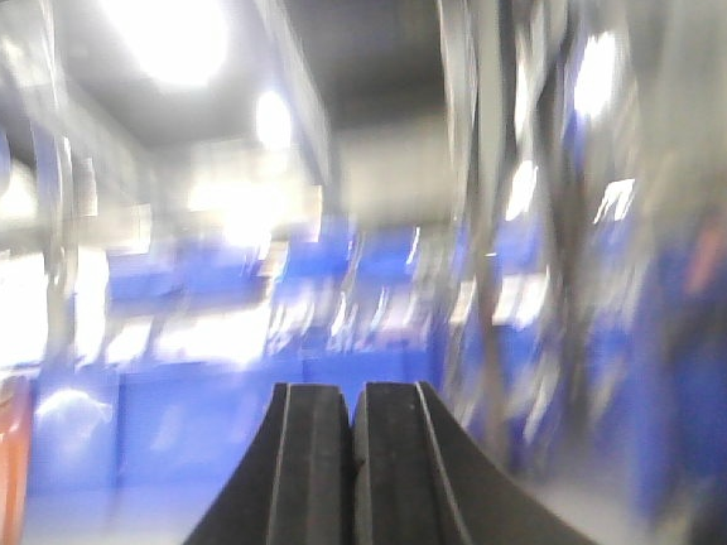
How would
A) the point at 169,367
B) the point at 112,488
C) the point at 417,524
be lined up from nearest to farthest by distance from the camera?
the point at 417,524, the point at 112,488, the point at 169,367

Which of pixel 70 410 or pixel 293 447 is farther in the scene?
pixel 70 410

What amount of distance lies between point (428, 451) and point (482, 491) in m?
0.012

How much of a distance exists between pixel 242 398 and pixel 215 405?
32 millimetres

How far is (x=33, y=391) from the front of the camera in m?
0.718

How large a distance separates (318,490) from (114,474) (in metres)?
0.672

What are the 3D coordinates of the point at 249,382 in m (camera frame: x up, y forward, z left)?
(-0.122, 0.684, 0.126)

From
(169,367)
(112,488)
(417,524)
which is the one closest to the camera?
(417,524)

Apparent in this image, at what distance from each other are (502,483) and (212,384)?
641 millimetres

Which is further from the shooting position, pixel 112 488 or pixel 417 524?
pixel 112 488

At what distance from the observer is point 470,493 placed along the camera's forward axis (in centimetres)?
8.0

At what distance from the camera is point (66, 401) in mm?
700

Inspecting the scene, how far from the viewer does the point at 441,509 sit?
3.07 inches

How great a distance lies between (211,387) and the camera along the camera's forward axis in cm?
68.8

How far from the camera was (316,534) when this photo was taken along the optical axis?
75mm

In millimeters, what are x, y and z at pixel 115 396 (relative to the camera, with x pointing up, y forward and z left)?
(-139, 695, 277)

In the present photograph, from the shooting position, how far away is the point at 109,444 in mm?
680

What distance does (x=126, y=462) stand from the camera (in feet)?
2.212

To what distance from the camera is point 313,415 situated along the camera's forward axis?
9.7 cm

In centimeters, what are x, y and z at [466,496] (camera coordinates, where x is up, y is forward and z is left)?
(-2.8, 7.9, -1.3)

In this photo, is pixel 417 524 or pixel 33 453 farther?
pixel 33 453

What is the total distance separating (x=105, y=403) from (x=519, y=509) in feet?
2.295
